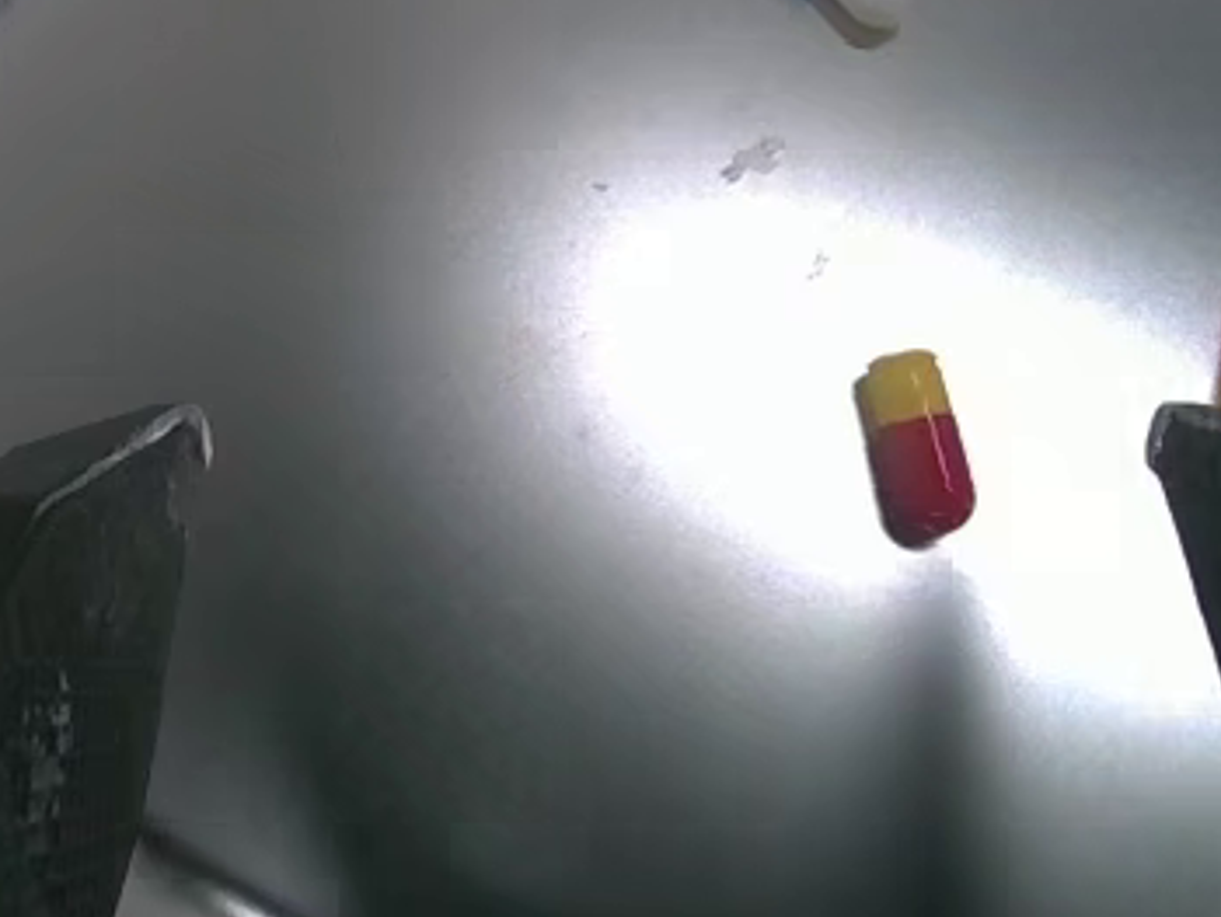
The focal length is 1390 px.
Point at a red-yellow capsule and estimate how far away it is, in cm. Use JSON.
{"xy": [915, 444], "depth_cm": 13.2}
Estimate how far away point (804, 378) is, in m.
0.139
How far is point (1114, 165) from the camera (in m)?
0.144
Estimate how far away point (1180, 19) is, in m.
0.149
